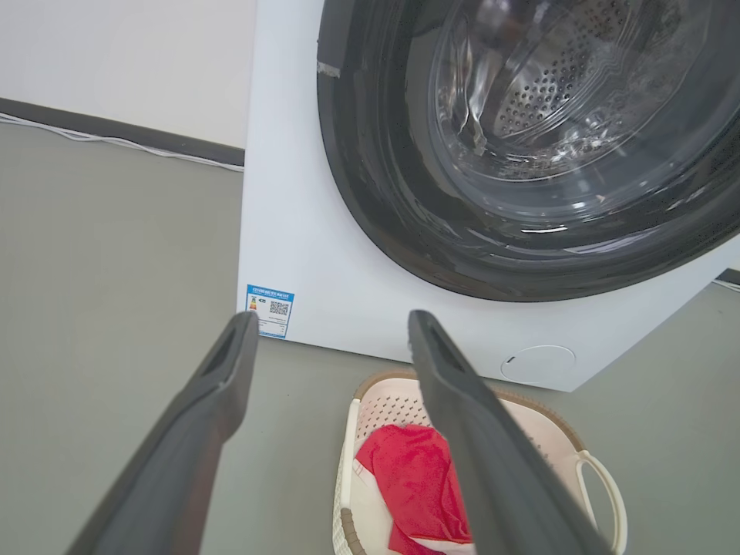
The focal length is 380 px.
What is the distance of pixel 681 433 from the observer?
76.7 centimetres

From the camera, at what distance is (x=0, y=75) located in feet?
3.16

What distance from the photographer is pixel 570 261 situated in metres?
0.49

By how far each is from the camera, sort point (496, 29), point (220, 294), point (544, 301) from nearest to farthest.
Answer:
point (496, 29), point (544, 301), point (220, 294)

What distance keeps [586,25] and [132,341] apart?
2.360 feet

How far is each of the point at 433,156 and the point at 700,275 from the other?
391mm

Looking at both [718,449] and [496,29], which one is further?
[718,449]

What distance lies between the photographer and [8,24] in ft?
2.91

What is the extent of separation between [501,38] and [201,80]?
89.6cm

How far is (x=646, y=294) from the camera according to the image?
0.54 meters

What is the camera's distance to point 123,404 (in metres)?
0.52

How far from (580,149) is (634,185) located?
76mm

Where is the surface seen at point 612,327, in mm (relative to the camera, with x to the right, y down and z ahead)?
(359, 76, 590)

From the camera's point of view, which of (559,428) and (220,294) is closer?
(559,428)

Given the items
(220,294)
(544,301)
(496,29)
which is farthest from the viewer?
(220,294)

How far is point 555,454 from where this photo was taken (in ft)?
1.62

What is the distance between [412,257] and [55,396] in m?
0.54

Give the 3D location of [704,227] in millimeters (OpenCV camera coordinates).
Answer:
(375, -56, 450)

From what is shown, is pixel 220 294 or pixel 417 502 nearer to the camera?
pixel 417 502

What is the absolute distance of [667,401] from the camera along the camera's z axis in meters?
0.83

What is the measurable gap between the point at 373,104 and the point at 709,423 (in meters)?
0.95

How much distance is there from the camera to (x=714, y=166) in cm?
41.4

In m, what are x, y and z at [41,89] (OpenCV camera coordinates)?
(-0.924, -0.533, 0.998)
